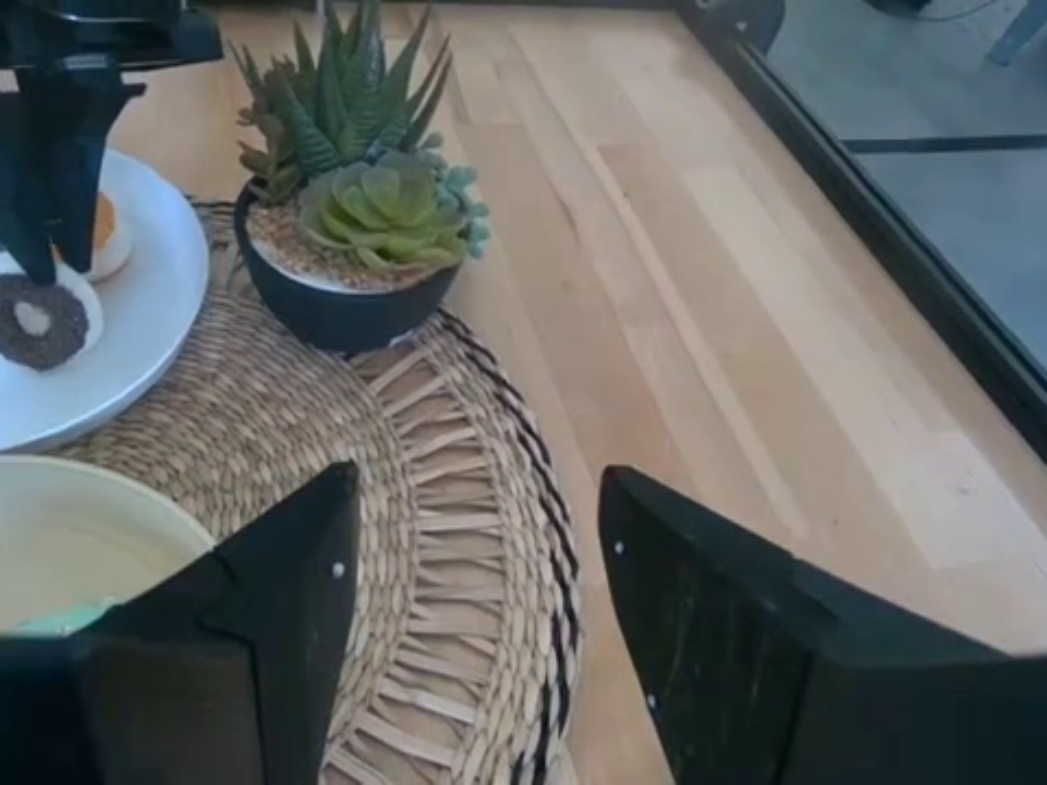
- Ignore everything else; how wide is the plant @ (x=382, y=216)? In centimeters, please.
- I'd estimate 7 centimeters.
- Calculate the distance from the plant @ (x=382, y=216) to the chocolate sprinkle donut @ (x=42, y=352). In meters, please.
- Best guess: 0.15 meters.
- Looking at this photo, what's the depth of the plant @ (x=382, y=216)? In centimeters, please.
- Roughly 29 centimeters from the viewpoint.
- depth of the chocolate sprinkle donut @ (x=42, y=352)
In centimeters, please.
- Roughly 30 centimeters from the viewpoint.
